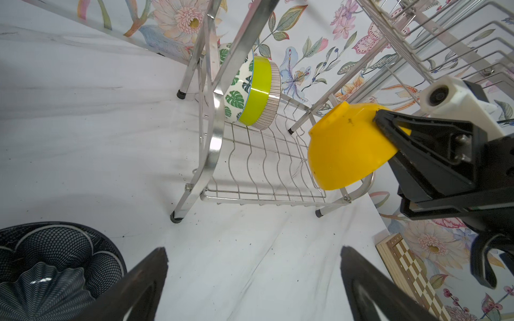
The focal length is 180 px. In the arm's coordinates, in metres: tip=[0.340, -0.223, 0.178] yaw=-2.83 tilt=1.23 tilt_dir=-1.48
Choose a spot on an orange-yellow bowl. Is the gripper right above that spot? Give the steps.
Orange-yellow bowl: at (344, 150)
Where the gripper would land: (171, 293)
Offset right in the picture ~ 0.095 m
Offset up in the picture ~ 0.100 m
Picture right, in the arm's axes = (cos(yaw), sin(yaw)) = (cos(-2.83), sin(-2.83)) = (-0.952, -0.307)
Picture up, in the arm's axes = (-sin(yaw), cos(yaw)) = (0.307, -0.952)
Move = offset right * picture right + offset up * picture up = 0.095 * (-0.952, -0.307) + 0.100 * (0.307, -0.952) = (-0.060, -0.124) m
Target = tip + move = (0.340, -0.223) + (-0.060, -0.124) = (0.280, -0.347) m
Distance to move = sqrt((-0.060)**2 + (-0.124)**2) = 0.138 m
Lined up (within 0.02 m)? 0.138 >= 0.02, so no
